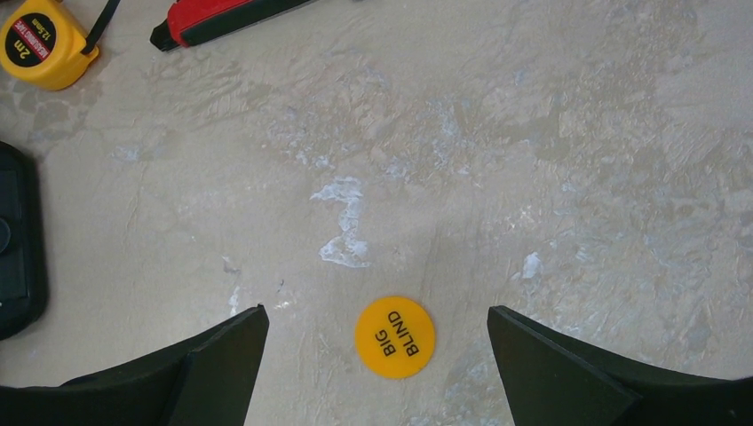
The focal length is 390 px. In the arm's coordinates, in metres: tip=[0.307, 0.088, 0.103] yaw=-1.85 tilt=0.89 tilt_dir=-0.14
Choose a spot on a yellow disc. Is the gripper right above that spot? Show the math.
Yellow disc: at (396, 337)
Spot straight below the gripper: (402, 297)
Offset right in the picture ≈ -0.004 m
Offset up in the picture ≈ -0.024 m
Picture right, in the arm's axes = (cos(yaw), sin(yaw)) = (cos(-1.85), sin(-1.85)) = (-0.276, -0.961)
Picture up, in the arm's axes = (-sin(yaw), cos(yaw)) = (0.961, -0.276)
Move = offset right * picture right + offset up * picture up = -0.004 * (-0.276, -0.961) + (-0.024) * (0.961, -0.276) = (-0.022, 0.010) m
New position = tip + move = (0.307, 0.088) + (-0.022, 0.010) = (0.285, 0.098) m
Distance to move = sqrt((-0.022)^2 + 0.010^2) = 0.024 m
Lined up (within 0.02 m)? 0.024 >= 0.02, so no
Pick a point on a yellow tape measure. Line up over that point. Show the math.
Yellow tape measure: at (51, 51)
Spot straight below the gripper: (402, 297)
Offset right in the picture ≈ -0.238 m
Offset up in the picture ≈ 0.168 m
Picture right, in the arm's axes = (cos(yaw), sin(yaw)) = (cos(-1.85), sin(-1.85)) = (-0.276, -0.961)
Picture up, in the arm's axes = (-sin(yaw), cos(yaw)) = (0.961, -0.276)
Move = offset right * picture right + offset up * picture up = -0.238 * (-0.276, -0.961) + 0.168 * (0.961, -0.276) = (0.227, 0.182) m
New position = tip + move = (0.307, 0.088) + (0.227, 0.182) = (0.534, 0.270) m
Distance to move = sqrt(0.227^2 + 0.182^2) = 0.291 m
Already lined up (within 0.02 m)? 0.291 >= 0.02, so no
